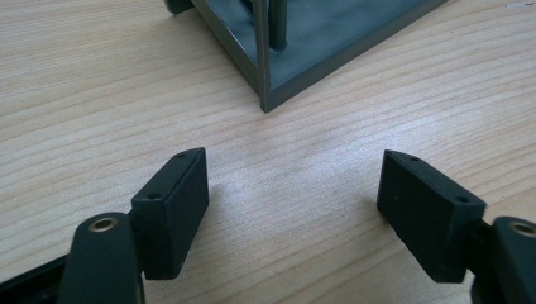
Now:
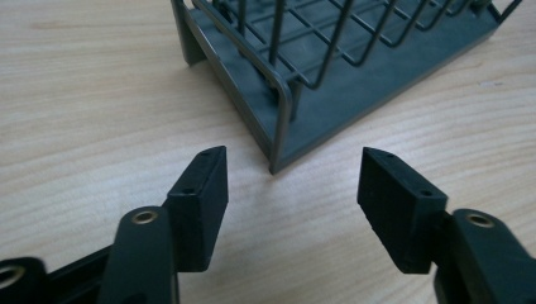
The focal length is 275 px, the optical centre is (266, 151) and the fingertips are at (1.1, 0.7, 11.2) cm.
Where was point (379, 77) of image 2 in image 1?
[383, 1]
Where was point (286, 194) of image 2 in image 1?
[281, 132]
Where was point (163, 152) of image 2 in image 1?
[145, 99]
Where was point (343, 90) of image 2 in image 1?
[341, 15]
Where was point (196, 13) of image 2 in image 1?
out of view
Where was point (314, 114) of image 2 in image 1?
[307, 41]
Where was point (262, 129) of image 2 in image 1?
[248, 59]
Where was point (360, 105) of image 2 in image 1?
[362, 30]
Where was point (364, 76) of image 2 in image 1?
[366, 1]
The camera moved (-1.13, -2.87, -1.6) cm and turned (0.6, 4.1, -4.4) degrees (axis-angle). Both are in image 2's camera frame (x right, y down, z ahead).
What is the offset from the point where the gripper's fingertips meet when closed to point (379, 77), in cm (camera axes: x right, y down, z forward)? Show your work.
In image 1: (383, 1)
Lens distortion: small
With the camera's turn undone = (383, 1) rotated by (-0.6, -4.1, 4.4) degrees = (370, 17)
Shift in y = 17 - 77 = -60 px
Pixels from centre = 17 - 151 = -134 px
Depth = (focal length * move down - pixels from centre * move ahead) / shift = (275 * (-2.87) - (-134) * (-1.6)) / (-60) = (-789.25 - 214.4) / (-60) = -1003.65 / (-60) = 16.7 cm
Right of the camera = (x - centre x) * depth / focal length = (379 - 266) * 16.7 / 275 = 6.9 cm
Down from the camera = (y - centre y) * depth / focal length = (77 - 151) * 16.7 / 275 = -4.5 cm
From the fingertips = (right, down, depth) - fingertips = (6.9, -4.5, 16.7) - (1.1, 0.7, 11.2) = (5.8, -5.2, 5.5) cm
Between the fingers? no
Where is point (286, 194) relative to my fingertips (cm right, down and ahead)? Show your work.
In image 1: (281, 132)
Lens distortion: small
With the camera's turn undone = (281, 132) rotated by (-0.6, -4.1, 4.4) degrees = (263, 135)
Shift in y = 135 - 194 = -59 px
Pixels from centre = 135 - 151 = -16 px
Depth = (focal length * move down - pixels from centre * move ahead) / shift = (275 * (-2.87) - (-16) * (-1.6)) / (-59) = (-789.25 - 25.6) / (-59) = -814.85 / (-59) = 13.8 cm
Right of the camera = (x - centre x) * depth / focal length = (286 - 266) * 13.8 / 275 = 1.0 cm
Down from the camera = (y - centre y) * depth / focal length = (194 - 151) * 13.8 / 275 = 2.2 cm
From the fingertips = (right, down, depth) - fingertips = (1.0, 2.2, 13.8) - (1.1, 0.7, 11.2) = (-0.1, 1.5, 2.6) cm
Between the fingers? no
